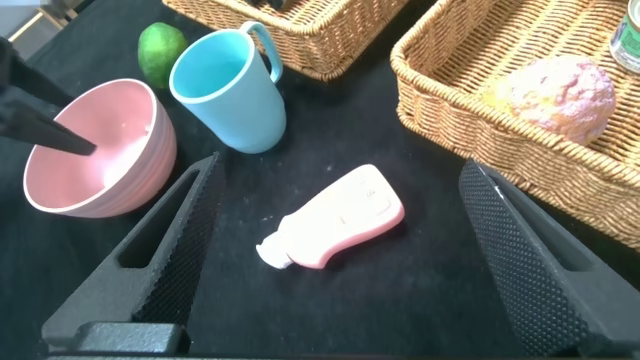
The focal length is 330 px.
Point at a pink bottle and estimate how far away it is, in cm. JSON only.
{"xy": [356, 209], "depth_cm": 24.4}
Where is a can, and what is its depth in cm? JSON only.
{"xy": [618, 46], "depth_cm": 25.0}
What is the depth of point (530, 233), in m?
0.086
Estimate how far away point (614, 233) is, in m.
0.206
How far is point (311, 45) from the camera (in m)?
0.316
